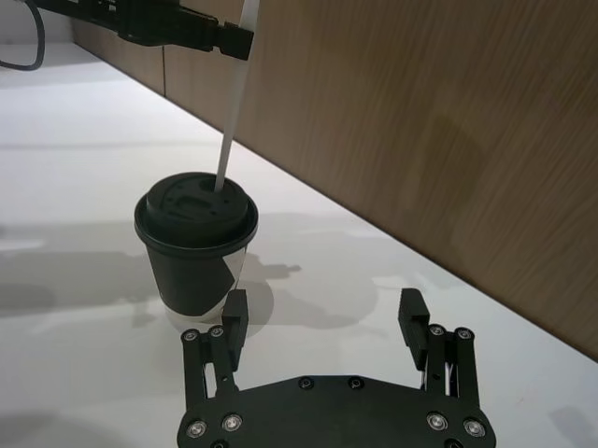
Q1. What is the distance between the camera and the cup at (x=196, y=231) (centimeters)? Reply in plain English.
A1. The range from the camera to the cup at (x=196, y=231) is 24.5 centimeters.

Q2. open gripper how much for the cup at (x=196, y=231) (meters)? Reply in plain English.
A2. The real width of the cup at (x=196, y=231) is roughly 0.081 meters.

